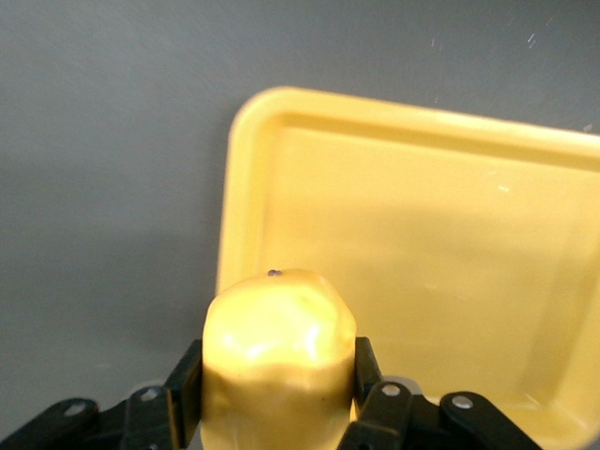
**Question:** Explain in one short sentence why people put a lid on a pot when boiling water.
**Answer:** A lid traps heat, so the water boils faster.

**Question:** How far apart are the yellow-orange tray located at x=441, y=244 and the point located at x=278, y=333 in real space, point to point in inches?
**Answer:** 8.3

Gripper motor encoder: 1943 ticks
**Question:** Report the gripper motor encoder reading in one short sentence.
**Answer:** The gripper motor encoder reads 1943 ticks.

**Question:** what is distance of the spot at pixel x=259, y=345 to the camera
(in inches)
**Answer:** 4.7

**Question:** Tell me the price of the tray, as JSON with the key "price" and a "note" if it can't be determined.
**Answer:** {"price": null, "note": "The price can't be told from the photo."}

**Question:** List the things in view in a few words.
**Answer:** Yellow tray, shiny yellow rounded object, black gripper fingers, grey surface.

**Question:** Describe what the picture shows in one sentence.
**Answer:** A black gripper holds a shiny yellow, rounded object near a yellow tray on a grey surface.

